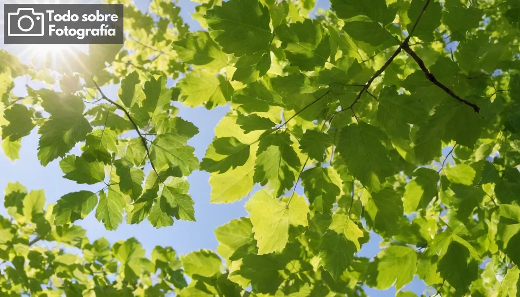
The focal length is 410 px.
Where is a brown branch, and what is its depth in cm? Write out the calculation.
Pixel: (134, 127)
Edge pixels: (93, 79), (164, 183)
Size in the image = √((164 - 93)² + (183 - 79)²) = 126 px
Physical size ≈ 15.6 cm
Distance = focal length · physical size / size in the image = 410 · 15.6 / 126 = 50.8 cm
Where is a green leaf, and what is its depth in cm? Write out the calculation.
Pixel: (61, 126)
Edge pixels: (45, 165), (69, 96)
Size in the image = √((69 - 45)² + (165 - 96)²) = 73 px
Physical size ≈ 8.6 cm
Distance = focal length · physical size / size in the image = 410 · 8.6 / 73 = 48.3 cm
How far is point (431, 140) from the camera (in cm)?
47.2
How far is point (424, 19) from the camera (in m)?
0.425
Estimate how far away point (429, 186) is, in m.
0.551
